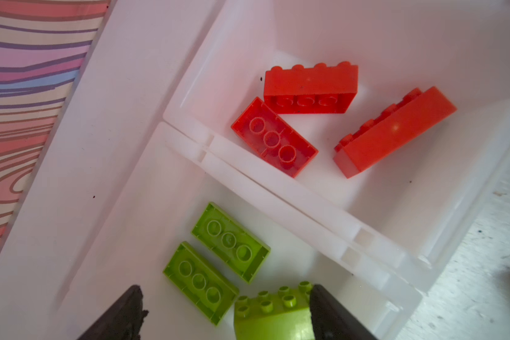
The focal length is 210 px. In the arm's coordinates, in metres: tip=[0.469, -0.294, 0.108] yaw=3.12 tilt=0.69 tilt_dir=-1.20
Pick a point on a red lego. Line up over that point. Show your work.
Red lego: at (278, 144)
Going straight down, the gripper lands at: (253, 263)
Offset right in the picture ~ 0.025 m
Offset up in the picture ~ 0.087 m
Picture right, in the arm's axes = (cos(yaw), sin(yaw)) = (cos(3.12), sin(3.12)) = (-1.000, 0.022)
Picture up, in the arm's axes = (-sin(yaw), cos(yaw)) = (-0.022, -1.000)
Move = offset right * picture right + offset up * picture up = 0.025 * (-1.000, 0.022) + 0.087 * (-0.022, -1.000) = (-0.027, -0.086) m
Target = tip + move = (0.469, -0.294) + (-0.027, -0.086) = (0.442, -0.380) m
Length of the move = sqrt((-0.027)**2 + (-0.086)**2) = 0.090 m
Lined up before the move (within 0.02 m)? 0.090 >= 0.02, so no
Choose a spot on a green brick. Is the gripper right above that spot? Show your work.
Green brick: at (237, 246)
Going straight down, the gripper lands at: (253, 263)
Offset right in the picture ~ -0.013 m
Offset up in the picture ~ 0.012 m
Picture right, in the arm's axes = (cos(yaw), sin(yaw)) = (cos(3.12), sin(3.12)) = (-1.000, 0.022)
Picture up, in the arm's axes = (-sin(yaw), cos(yaw)) = (-0.022, -1.000)
Move = offset right * picture right + offset up * picture up = -0.013 * (-1.000, 0.022) + 0.012 * (-0.022, -1.000) = (0.013, -0.012) m
Target = tip + move = (0.469, -0.294) + (0.013, -0.012) = (0.482, -0.306) m
Length of the move = sqrt(0.013**2 + (-0.012)**2) = 0.018 m
Lined up (within 0.02 m)? 0.018 < 0.02, so yes
